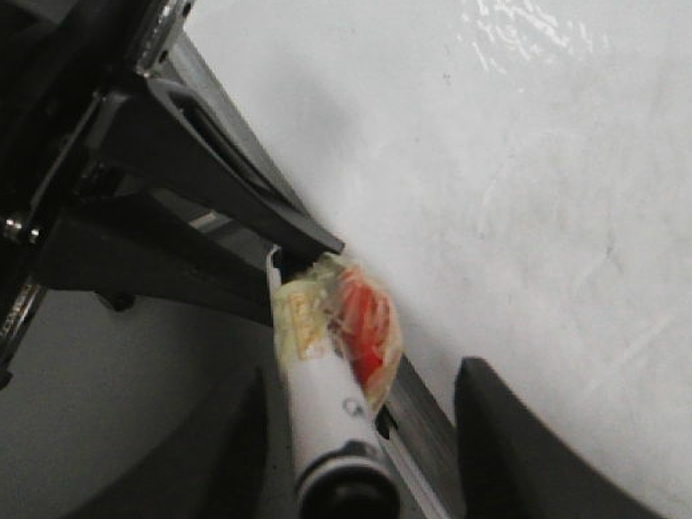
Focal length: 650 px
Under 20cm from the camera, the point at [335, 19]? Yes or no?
no

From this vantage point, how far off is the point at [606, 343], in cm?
21cm

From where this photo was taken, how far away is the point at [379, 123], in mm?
278mm

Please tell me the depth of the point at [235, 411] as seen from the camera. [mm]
93mm

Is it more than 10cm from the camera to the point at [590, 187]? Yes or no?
yes

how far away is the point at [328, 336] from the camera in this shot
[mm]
137mm

